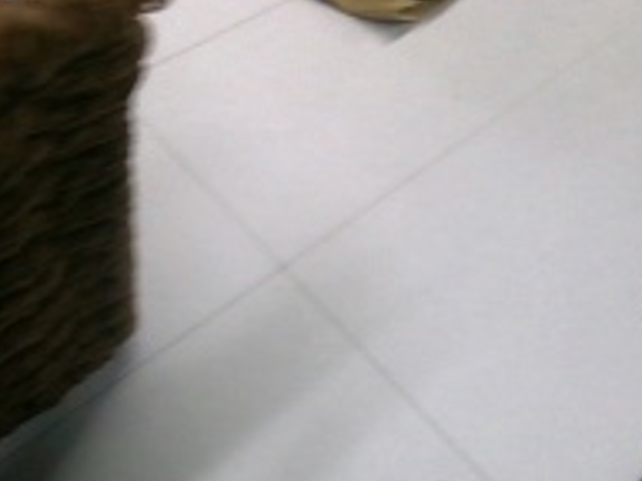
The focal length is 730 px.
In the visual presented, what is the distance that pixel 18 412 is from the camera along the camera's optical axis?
0.170 m

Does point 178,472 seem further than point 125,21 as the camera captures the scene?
Yes

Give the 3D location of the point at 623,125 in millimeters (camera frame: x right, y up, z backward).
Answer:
(109, 42, -276)

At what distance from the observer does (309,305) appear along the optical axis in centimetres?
21.3

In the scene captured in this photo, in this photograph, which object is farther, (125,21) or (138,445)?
(138,445)

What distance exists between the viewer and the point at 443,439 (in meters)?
0.197

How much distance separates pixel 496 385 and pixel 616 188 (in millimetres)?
92

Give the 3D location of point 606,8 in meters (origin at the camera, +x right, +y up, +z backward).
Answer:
(0.117, 0.096, -0.313)

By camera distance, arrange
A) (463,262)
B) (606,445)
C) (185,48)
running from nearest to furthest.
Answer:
1. (606,445)
2. (463,262)
3. (185,48)

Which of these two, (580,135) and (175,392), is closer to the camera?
(175,392)

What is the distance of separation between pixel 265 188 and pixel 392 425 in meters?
0.085

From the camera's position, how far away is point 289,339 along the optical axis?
0.676ft

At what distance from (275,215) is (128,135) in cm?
10.5

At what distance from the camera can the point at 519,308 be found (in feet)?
0.735

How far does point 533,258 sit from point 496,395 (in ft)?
0.165

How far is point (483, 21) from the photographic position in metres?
0.297

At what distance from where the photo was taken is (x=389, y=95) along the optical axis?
267mm

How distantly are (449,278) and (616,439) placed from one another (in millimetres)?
63

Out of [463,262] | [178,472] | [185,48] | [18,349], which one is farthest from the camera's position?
[185,48]

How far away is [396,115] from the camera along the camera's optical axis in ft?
0.858

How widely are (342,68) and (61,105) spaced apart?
0.174 metres

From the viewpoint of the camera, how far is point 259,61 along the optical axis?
0.267 metres

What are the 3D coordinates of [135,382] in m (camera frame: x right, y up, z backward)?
(-0.050, -0.038, -0.191)
